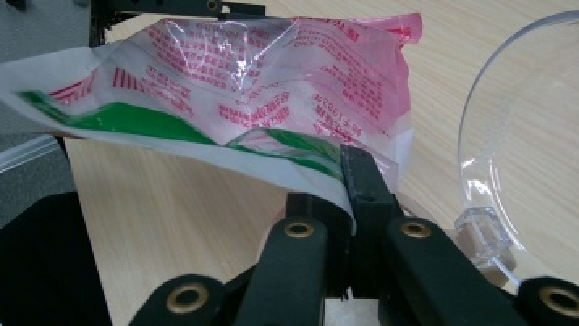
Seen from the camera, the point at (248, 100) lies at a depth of 14.4 cm.
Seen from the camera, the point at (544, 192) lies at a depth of 24.5 cm.
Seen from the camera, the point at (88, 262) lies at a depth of 37.3 cm.
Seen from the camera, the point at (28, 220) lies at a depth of 40.7 cm.
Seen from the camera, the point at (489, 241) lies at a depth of 12.6 cm.
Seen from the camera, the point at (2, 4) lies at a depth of 9.4 cm.
